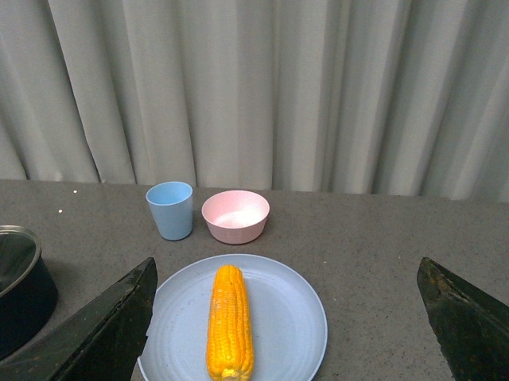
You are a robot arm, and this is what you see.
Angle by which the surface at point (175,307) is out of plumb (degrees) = 67
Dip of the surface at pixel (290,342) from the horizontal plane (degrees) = 3
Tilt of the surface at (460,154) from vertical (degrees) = 1
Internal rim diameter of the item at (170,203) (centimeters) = 7
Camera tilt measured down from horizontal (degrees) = 30
